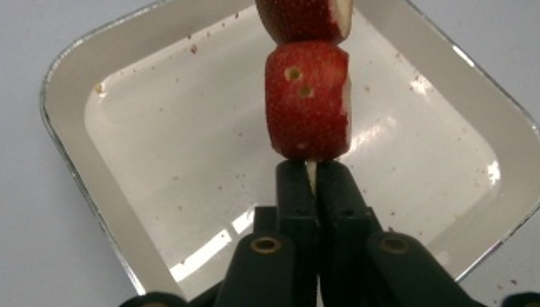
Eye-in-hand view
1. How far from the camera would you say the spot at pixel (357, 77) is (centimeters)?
16.0 cm.
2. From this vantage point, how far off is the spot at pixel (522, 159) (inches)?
That's 5.5 in.
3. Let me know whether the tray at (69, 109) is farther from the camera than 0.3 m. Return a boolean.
false
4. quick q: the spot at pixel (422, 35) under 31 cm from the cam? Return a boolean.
true
